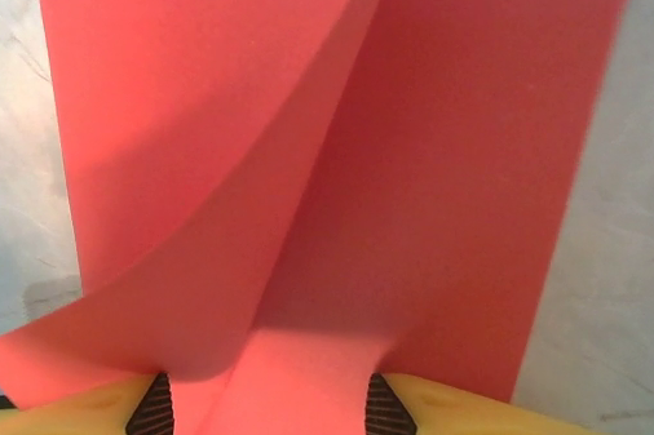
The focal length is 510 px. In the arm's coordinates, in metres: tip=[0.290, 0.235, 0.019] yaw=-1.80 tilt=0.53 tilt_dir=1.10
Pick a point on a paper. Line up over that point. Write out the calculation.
Paper: at (260, 279)
Spot straight below the gripper: (275, 391)
Gap right in the image ≈ -0.002 m
Gap up in the image ≈ 0.023 m
Image right, in the arm's axes = (cos(yaw), sin(yaw)) = (cos(-1.80), sin(-1.80)) = (-0.227, -0.974)
Image up, in the arm's axes = (-sin(yaw), cos(yaw)) = (0.974, -0.227)
Move = gap right × image right + gap up × image up = -0.002 × (-0.227, -0.974) + 0.023 × (0.974, -0.227) = (0.023, -0.003) m
New position = tip + move = (0.290, 0.235) + (0.023, -0.003) = (0.313, 0.232) m
Distance to move = √(0.023² + (-0.003)²) = 0.023 m
Lined up before moving (within 0.02 m)? 0.023 ≥ 0.02, so no
